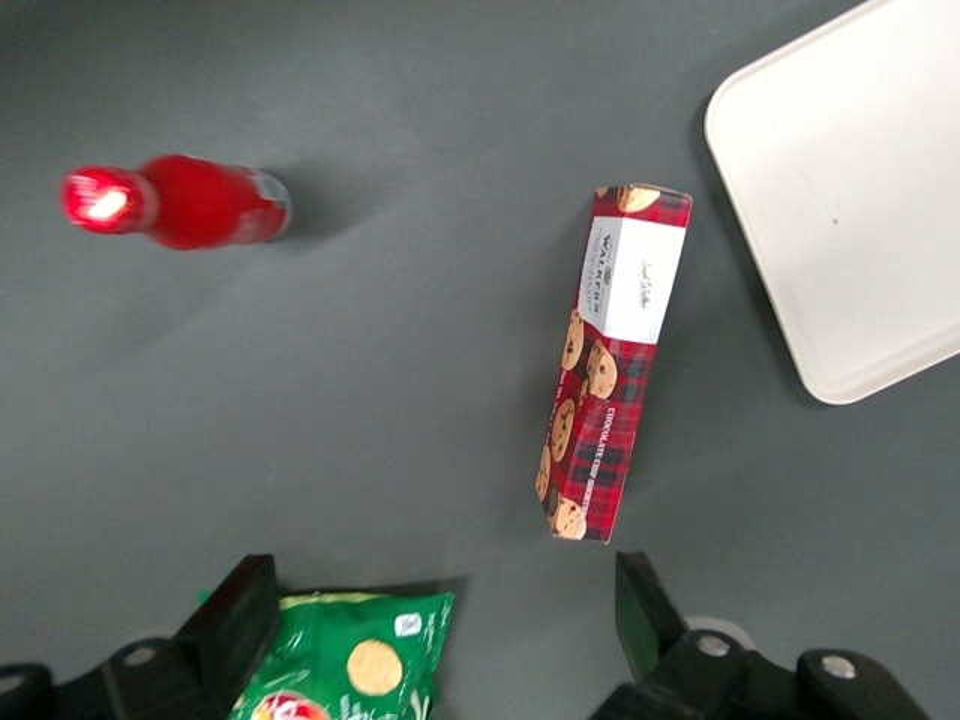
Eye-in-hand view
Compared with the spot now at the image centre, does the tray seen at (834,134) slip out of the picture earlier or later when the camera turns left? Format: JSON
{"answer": "earlier"}

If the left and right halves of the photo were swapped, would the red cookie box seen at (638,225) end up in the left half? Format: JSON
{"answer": "yes"}

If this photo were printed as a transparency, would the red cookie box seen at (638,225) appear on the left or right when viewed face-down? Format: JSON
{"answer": "left"}

